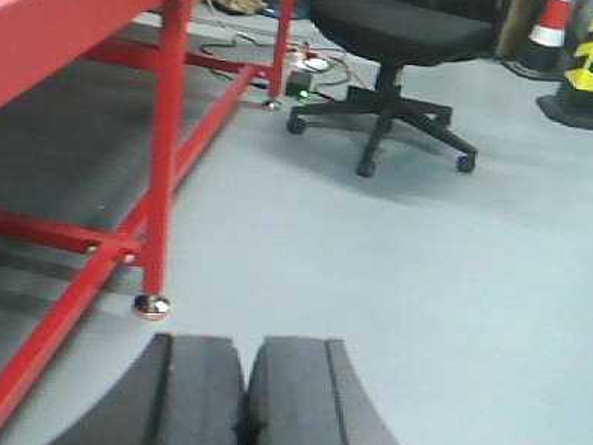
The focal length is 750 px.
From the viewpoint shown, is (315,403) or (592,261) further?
(592,261)

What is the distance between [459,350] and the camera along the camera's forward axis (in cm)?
170.8

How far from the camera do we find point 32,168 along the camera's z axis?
6.899 feet

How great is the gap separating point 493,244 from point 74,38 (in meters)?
1.611

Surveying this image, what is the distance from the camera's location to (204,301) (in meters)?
1.688

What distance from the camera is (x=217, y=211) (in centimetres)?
209.6

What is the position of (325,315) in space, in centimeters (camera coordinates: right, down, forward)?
(6.8, 21.6, 174.6)

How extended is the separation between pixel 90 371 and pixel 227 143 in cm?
126.2

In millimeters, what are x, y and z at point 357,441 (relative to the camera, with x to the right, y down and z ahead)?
(8, 28, 97)

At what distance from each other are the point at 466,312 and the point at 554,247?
0.516 meters

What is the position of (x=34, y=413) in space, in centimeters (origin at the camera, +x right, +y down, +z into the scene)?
(-46.5, 34.0, 129.5)

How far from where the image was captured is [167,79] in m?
1.285

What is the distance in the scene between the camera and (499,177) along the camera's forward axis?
8.630 feet

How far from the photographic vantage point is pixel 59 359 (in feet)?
4.661

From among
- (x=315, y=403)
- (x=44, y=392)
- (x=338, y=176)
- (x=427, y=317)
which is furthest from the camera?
(x=338, y=176)

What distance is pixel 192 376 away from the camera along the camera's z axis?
4.41 inches

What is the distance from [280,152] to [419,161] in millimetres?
493

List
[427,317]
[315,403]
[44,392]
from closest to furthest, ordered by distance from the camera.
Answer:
[315,403] → [44,392] → [427,317]

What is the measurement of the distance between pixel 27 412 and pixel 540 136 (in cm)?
237.7

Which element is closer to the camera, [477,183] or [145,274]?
[145,274]

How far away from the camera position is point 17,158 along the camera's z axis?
2.147m

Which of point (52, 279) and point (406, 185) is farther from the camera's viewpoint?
point (406, 185)

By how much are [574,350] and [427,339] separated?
1.141 feet
